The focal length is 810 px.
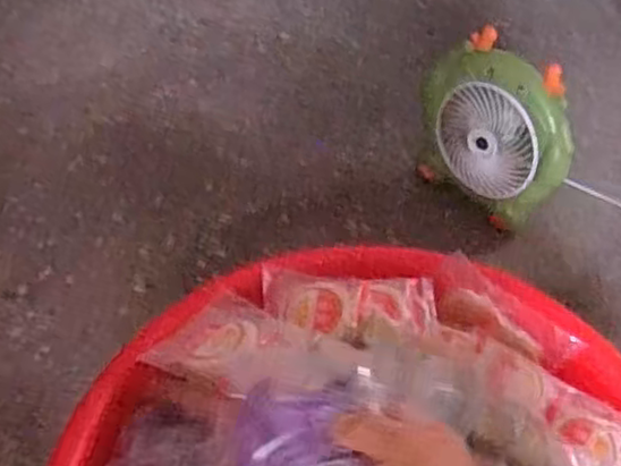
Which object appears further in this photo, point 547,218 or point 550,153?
point 547,218

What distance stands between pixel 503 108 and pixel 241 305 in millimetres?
492

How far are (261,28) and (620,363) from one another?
97.5 cm

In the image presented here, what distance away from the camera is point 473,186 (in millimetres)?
1202

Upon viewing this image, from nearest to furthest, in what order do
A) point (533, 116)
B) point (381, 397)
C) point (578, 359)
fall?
point (381, 397) → point (578, 359) → point (533, 116)

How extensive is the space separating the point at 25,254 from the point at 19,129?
0.238 meters

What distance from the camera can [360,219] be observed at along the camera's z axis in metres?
1.234

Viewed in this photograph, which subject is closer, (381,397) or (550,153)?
(381,397)

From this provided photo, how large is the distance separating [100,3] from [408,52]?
0.569 meters

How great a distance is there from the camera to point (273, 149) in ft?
4.301

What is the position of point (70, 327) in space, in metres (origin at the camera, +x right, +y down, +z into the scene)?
(-0.299, 0.121, 1.078)

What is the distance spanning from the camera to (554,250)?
3.944ft

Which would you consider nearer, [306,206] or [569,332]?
[569,332]

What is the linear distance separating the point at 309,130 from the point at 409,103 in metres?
0.190

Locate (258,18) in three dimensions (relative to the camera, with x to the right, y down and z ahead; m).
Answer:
(-0.091, -0.403, 1.559)

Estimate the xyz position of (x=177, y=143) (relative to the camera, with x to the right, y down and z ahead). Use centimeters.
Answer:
(-20.1, -13.8, 130.0)

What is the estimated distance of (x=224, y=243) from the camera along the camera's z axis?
1.188m

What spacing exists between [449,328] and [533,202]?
0.374 metres

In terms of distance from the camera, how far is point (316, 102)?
4.582 ft

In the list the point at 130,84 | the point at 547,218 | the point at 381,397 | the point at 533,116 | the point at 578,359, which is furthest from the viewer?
the point at 130,84

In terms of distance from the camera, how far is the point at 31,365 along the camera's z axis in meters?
1.033

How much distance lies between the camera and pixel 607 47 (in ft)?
5.328

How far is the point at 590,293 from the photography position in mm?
1107
